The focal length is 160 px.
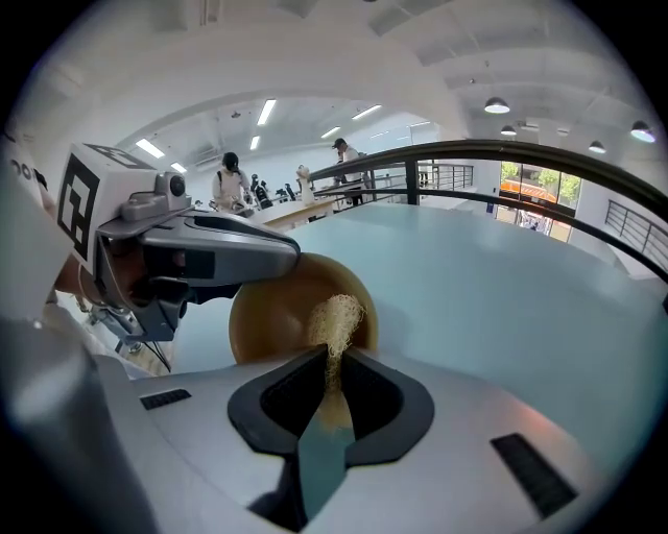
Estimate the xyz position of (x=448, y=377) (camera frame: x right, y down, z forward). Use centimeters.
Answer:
(10.0, 9.7, 10.7)

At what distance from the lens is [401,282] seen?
0.213m

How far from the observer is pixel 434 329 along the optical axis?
0.140 meters

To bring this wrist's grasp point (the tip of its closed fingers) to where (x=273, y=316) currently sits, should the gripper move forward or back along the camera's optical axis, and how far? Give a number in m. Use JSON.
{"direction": "forward", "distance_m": 0.032}

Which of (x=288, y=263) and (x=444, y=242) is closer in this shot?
(x=288, y=263)

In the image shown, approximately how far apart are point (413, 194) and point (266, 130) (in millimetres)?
5182

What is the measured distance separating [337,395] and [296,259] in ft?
0.342

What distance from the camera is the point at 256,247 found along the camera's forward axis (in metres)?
0.093

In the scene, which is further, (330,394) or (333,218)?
(333,218)

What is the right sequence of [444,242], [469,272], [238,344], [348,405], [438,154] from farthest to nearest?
1. [438,154]
2. [444,242]
3. [469,272]
4. [238,344]
5. [348,405]

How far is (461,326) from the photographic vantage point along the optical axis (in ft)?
0.431

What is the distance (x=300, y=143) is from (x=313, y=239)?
5551 mm

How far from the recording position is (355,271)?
26.1 centimetres

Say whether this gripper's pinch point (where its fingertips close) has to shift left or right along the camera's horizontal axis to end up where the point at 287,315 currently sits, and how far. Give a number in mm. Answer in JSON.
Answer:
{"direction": "left", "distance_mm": 38}

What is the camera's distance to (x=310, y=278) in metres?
0.136

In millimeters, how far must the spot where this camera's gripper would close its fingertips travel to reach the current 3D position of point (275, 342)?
62

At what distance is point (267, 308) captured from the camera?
13.0 cm

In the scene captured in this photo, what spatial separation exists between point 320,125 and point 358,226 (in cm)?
575.4

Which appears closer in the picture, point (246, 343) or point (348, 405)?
point (348, 405)

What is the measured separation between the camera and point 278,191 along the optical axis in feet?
14.394

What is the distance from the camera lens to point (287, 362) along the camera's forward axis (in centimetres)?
8.0

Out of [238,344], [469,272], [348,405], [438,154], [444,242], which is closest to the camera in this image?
[348,405]

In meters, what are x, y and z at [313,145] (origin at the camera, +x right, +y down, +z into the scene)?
(-0.742, -4.060, 4.401)

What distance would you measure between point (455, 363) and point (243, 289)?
189 millimetres

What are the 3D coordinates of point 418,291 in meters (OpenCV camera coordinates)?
(0.106, 0.030, 0.191)

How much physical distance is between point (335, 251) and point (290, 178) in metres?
5.253

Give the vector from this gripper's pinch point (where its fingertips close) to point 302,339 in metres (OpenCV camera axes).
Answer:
(-0.024, 0.012, 0.028)
